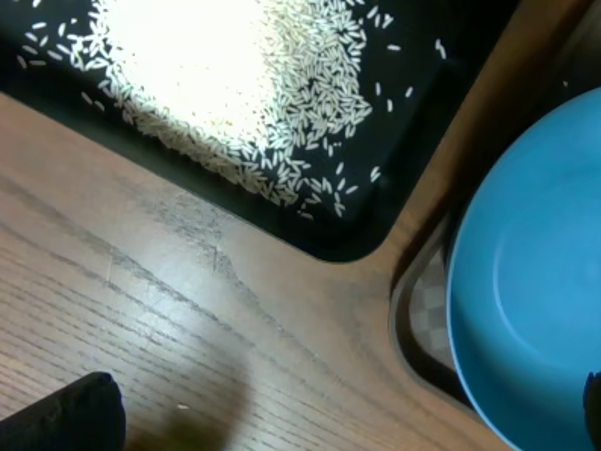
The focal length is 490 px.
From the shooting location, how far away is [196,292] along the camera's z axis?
0.877ft

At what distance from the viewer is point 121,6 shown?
0.244m

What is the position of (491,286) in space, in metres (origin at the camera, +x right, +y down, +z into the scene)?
(0.106, 0.034, 0.265)

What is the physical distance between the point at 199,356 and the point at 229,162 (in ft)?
0.347

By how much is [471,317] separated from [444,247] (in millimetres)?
41

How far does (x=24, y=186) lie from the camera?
25.8 centimetres

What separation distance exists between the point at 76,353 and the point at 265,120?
158 mm

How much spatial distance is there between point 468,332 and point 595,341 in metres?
0.086

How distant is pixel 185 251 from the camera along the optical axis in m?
0.264

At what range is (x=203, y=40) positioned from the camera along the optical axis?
0.247m

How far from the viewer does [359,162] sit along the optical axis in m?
0.256

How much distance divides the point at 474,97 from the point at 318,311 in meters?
0.142

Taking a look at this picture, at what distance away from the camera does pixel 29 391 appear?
0.273 metres

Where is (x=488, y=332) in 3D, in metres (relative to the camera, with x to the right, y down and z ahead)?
(0.105, 0.060, 0.265)

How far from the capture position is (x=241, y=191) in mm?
256

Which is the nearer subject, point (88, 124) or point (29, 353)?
point (88, 124)

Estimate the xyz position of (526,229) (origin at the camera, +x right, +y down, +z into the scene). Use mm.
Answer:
(125, 2, 262)

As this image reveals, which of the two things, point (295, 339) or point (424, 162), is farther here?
point (295, 339)

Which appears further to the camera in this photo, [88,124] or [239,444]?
[239,444]

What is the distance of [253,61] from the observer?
0.815ft
